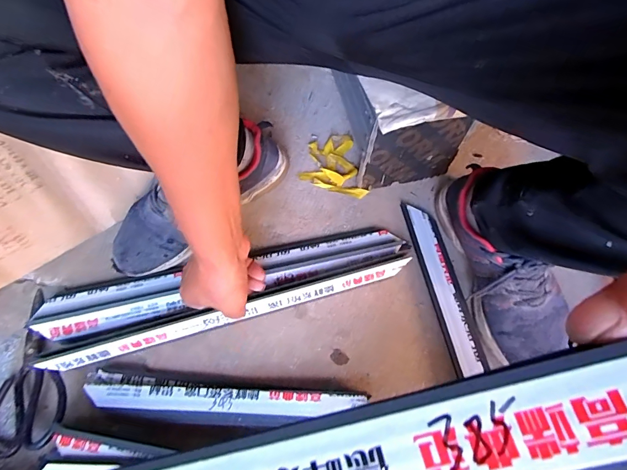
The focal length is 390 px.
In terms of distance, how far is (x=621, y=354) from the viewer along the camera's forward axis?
0.121 m

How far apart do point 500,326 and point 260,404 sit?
1.009 ft

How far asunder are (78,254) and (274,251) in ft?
0.904

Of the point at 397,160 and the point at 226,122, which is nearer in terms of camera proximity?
the point at 226,122

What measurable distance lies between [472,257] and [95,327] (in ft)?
1.615

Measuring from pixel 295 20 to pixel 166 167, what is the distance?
0.148 m

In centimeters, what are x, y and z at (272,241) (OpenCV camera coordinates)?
(-5.9, 1.0, 56.8)

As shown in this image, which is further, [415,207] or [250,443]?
[415,207]

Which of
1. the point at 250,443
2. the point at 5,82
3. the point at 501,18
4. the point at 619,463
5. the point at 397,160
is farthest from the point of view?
the point at 397,160

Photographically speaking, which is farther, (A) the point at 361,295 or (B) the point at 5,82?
(A) the point at 361,295

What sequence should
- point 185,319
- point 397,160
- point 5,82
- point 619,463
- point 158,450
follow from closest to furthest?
point 619,463, point 5,82, point 158,450, point 185,319, point 397,160

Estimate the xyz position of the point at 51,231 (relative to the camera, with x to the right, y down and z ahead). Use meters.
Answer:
(-0.364, -0.005, 0.542)

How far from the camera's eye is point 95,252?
21.71 inches

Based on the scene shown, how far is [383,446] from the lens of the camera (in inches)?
5.15

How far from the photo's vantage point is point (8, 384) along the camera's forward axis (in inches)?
19.40

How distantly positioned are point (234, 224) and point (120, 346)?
0.242m

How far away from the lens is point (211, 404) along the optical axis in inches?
18.27

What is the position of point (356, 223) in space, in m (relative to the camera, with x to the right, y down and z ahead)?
(0.064, -0.018, 0.583)

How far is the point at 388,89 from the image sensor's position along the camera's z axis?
0.425m

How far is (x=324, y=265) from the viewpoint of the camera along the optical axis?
0.536 meters

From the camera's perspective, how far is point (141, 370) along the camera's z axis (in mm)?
495

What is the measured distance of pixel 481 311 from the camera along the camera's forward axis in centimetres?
50.5

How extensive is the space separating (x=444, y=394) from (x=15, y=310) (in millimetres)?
606
